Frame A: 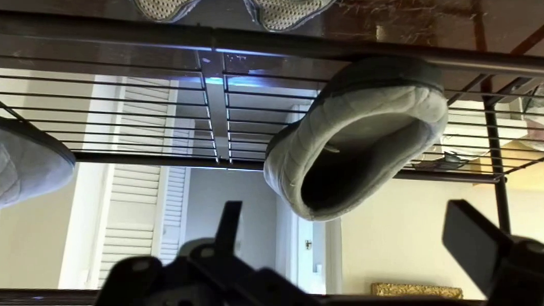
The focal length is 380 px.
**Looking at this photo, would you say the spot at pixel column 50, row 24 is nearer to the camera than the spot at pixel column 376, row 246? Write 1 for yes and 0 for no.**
1

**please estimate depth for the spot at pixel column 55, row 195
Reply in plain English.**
120.2 cm, roughly.

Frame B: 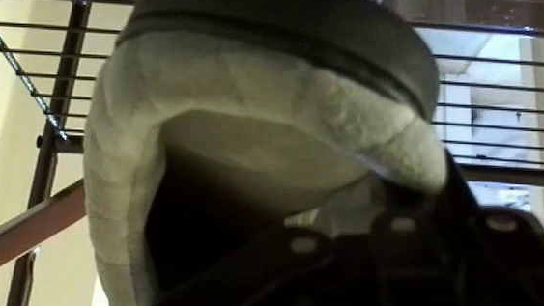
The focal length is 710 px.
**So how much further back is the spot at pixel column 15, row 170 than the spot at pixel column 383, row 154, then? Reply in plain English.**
Roughly 117.8 cm.

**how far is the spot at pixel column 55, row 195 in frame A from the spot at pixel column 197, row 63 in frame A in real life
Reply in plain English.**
I'd say 113.8 cm.

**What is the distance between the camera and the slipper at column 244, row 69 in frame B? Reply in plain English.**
Maybe 12.8 cm.

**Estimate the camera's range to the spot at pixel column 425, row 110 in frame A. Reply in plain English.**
Approximately 22.9 cm.

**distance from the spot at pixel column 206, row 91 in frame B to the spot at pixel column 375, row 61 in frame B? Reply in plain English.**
They're about 3.3 cm apart.

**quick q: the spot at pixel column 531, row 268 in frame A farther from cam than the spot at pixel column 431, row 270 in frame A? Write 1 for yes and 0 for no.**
0

